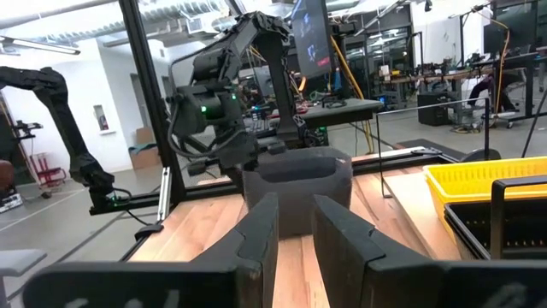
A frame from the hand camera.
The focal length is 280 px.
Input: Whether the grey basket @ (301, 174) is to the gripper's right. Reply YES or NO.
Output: YES
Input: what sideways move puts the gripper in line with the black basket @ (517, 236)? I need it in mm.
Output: 242mm to the right
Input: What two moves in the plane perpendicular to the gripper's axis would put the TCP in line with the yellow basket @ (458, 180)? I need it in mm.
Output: 256mm to the right; 117mm down
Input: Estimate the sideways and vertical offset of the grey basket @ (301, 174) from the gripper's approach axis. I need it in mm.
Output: 42mm to the right; 159mm down
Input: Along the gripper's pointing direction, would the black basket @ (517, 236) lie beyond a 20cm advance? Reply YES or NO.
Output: NO
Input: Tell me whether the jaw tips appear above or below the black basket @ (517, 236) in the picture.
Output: above
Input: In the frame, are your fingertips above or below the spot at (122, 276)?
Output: above
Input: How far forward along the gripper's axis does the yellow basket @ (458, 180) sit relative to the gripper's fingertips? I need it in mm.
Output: 262mm
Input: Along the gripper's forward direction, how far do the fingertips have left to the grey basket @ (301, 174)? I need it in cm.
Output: 37.9cm
